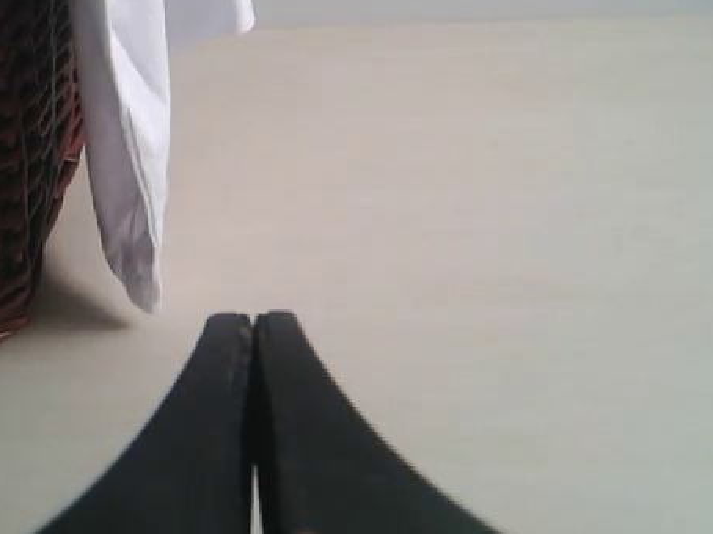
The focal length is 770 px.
**So if I just push forward from here, do I pass within 0.026 metres of the white T-shirt at column 129, row 73? (yes/no)**
no

**How far does the hand have to reach forward to get level with the white T-shirt at column 129, row 73?**
0.201 metres along the approach axis.

